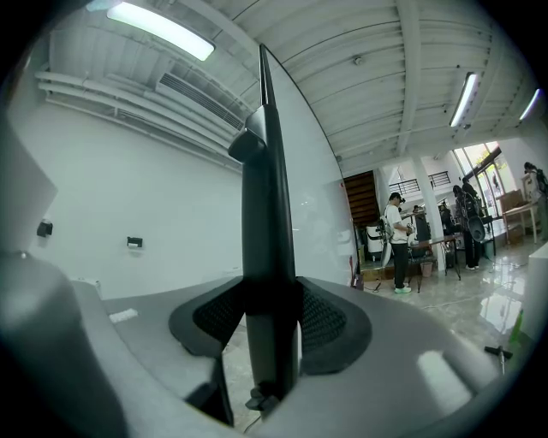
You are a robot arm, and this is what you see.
[INFO] farther from viewpoint the spot at pixel (187,222) vs the spot at pixel (386,181): spot at pixel (386,181)
[INFO] nearest to cam (the spot at pixel (370,146)|the spot at pixel (339,103)): spot at pixel (339,103)
[INFO] farther from viewpoint the spot at pixel (201,212) vs the spot at pixel (205,108): spot at pixel (201,212)
[INFO] the spot at pixel (244,109) distance from lens (metres): 1.48
